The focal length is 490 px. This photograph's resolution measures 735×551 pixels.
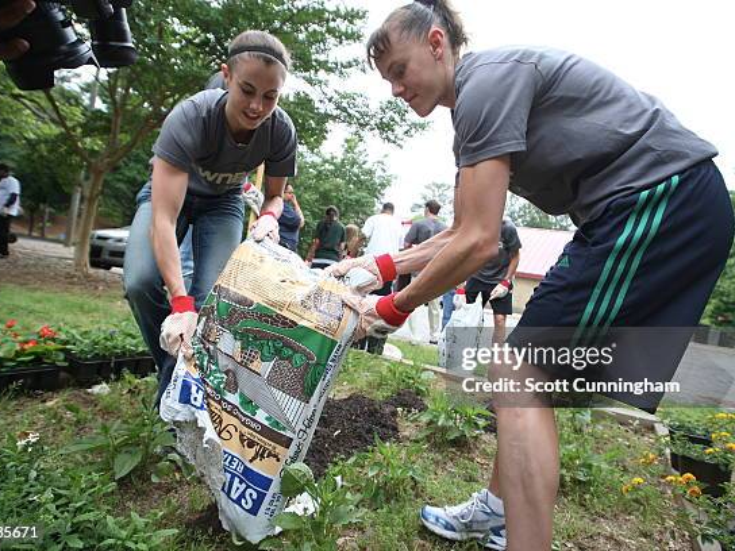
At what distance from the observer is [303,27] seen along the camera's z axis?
22.5 ft

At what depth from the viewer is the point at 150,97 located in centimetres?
722

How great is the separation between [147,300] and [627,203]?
177cm

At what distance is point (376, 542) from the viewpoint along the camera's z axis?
4.89 ft

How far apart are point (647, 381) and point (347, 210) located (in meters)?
19.6

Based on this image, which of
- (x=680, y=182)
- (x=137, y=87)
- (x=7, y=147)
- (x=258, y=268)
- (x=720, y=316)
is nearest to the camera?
(x=680, y=182)

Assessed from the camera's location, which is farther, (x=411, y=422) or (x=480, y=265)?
(x=411, y=422)

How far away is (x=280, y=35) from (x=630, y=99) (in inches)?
248

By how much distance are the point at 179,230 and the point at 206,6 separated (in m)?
5.16

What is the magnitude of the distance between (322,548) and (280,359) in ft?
1.58

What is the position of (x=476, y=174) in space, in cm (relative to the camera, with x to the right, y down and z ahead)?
(27, -25, 120)

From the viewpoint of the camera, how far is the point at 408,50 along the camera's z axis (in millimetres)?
1405

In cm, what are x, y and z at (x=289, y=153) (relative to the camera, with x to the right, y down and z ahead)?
(-36, -57, 232)

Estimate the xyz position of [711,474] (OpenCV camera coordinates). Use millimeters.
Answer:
(1595, 925, 2272)

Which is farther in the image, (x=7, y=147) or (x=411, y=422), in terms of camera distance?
(x=7, y=147)

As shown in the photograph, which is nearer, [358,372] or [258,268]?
[258,268]

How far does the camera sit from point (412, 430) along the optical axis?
8.15 feet

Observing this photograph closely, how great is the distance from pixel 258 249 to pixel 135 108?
301 inches

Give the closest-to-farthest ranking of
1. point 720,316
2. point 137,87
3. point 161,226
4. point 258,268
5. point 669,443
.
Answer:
point 258,268, point 161,226, point 669,443, point 137,87, point 720,316

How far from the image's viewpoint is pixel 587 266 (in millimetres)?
1199

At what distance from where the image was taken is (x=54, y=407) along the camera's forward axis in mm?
2283

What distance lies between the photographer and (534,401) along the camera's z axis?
3.96 feet

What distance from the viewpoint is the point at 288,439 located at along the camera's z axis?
129 centimetres
